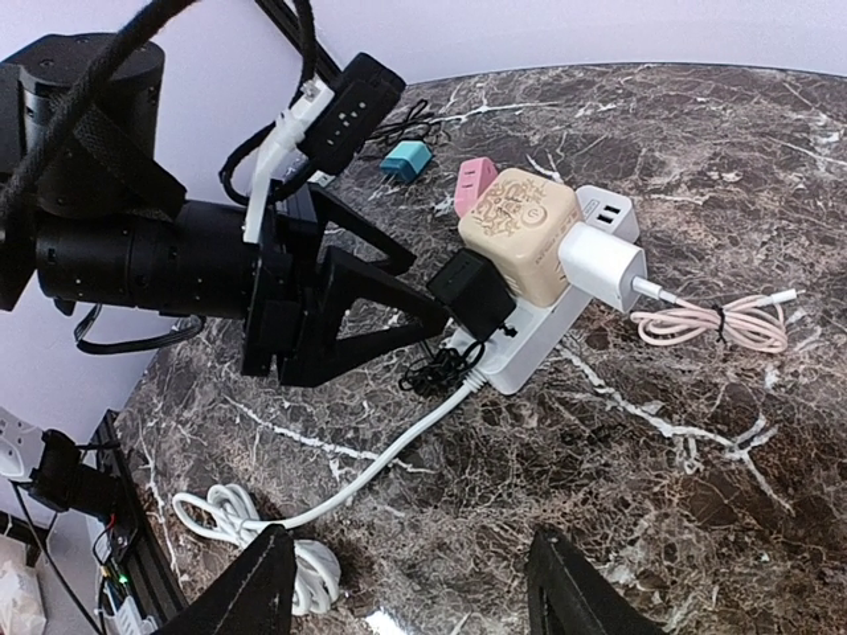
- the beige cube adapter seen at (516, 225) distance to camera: 24.0 centimeters
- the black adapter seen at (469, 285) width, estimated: 5.0 centimeters
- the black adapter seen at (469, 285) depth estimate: 25.5 centimeters
